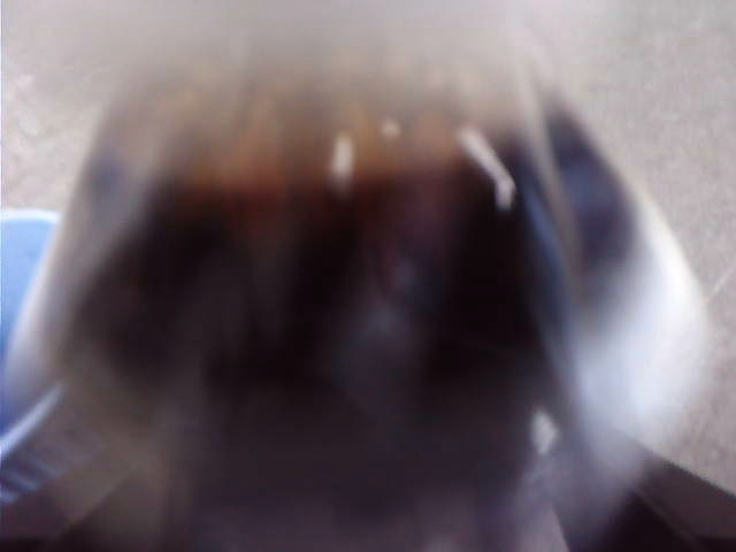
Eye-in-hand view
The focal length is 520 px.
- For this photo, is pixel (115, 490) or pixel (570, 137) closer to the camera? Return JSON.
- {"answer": "pixel (115, 490)"}
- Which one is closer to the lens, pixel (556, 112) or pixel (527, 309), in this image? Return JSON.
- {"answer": "pixel (527, 309)"}
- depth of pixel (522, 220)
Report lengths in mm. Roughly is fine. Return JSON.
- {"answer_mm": 315}
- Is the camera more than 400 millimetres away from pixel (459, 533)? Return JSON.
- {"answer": false}
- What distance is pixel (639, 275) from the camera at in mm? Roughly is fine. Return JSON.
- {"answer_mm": 261}
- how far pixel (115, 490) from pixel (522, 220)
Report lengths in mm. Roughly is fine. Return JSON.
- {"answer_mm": 276}
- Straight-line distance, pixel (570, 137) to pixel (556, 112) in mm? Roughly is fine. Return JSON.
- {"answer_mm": 30}
